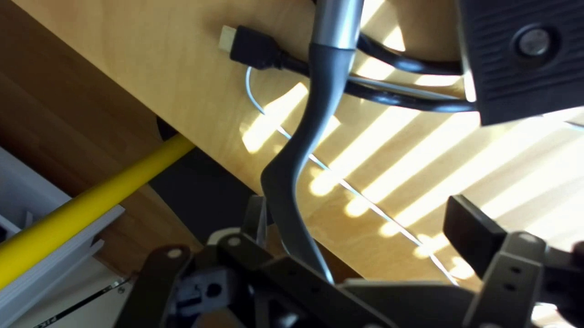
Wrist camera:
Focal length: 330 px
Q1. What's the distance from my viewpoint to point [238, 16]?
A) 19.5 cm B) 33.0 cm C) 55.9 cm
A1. A

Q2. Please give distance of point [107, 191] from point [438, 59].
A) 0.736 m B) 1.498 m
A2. A

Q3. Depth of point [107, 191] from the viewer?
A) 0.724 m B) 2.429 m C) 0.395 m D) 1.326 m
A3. A

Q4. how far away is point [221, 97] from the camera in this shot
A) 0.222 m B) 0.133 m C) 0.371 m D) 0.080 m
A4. A

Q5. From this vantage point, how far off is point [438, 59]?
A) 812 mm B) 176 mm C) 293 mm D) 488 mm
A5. B

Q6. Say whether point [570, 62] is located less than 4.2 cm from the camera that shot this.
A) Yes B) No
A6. B

